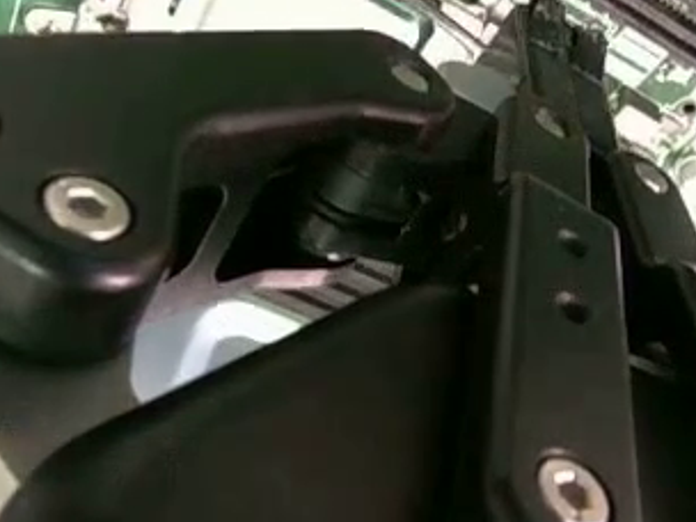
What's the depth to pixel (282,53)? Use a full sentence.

The camera is separated from pixel (282,53) by 4.3 inches.

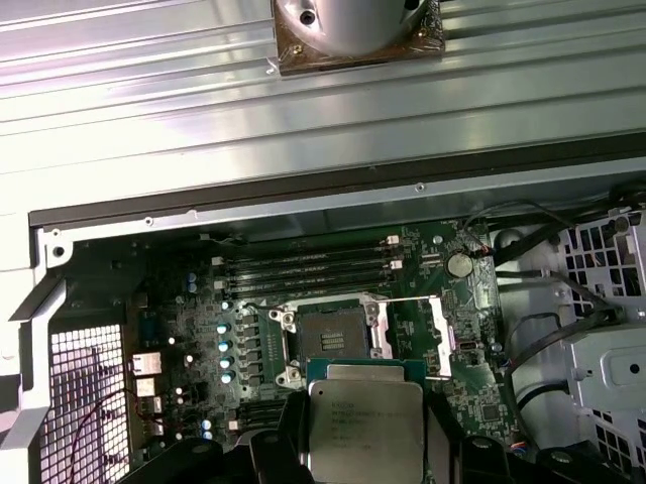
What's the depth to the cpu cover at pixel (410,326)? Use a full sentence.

The camera is separated from the cpu cover at pixel (410,326) by 13.2 inches.

